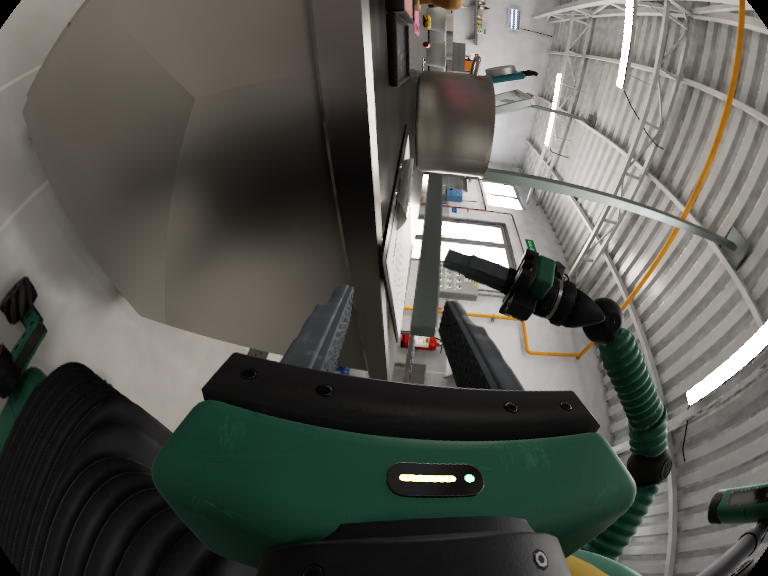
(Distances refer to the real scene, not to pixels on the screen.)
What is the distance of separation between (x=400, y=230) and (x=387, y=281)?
9.6 cm

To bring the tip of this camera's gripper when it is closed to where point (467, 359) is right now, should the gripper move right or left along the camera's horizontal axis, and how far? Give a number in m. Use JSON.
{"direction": "right", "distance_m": 0.030}

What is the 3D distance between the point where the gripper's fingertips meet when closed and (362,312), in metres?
0.159

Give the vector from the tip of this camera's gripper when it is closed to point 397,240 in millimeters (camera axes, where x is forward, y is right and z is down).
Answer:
(152, 8, -73)

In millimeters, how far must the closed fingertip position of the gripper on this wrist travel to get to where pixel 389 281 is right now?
122

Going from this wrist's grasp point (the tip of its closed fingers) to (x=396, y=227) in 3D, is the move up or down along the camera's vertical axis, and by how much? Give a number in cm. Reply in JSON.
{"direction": "up", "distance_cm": 8.3}

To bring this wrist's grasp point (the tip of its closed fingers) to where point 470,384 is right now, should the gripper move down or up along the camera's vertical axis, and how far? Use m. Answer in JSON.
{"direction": "down", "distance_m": 0.028}

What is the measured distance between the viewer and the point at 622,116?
7.178ft

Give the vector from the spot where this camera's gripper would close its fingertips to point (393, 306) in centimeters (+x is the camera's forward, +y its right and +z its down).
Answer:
(18.9, 0.4, 1.0)

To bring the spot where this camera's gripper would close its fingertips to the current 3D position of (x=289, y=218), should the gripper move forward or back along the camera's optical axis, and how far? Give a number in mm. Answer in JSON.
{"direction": "forward", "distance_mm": 87}

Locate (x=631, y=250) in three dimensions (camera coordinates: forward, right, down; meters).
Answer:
(2.325, 2.876, -0.436)

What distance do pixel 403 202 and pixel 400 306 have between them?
230mm

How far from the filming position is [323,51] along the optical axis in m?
0.135

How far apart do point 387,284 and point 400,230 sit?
0.318 ft

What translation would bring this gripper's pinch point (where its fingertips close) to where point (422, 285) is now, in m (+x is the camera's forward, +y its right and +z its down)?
(0.501, 0.086, -0.021)

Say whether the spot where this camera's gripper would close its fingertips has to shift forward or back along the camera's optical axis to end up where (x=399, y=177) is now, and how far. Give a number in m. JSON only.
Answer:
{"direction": "forward", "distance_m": 0.114}

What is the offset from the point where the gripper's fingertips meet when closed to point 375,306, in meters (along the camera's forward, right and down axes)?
(0.141, -0.019, 0.007)

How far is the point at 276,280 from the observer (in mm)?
353

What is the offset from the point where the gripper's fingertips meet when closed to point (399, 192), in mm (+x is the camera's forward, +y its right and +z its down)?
(106, 8, -118)

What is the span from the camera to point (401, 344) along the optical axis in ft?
9.536
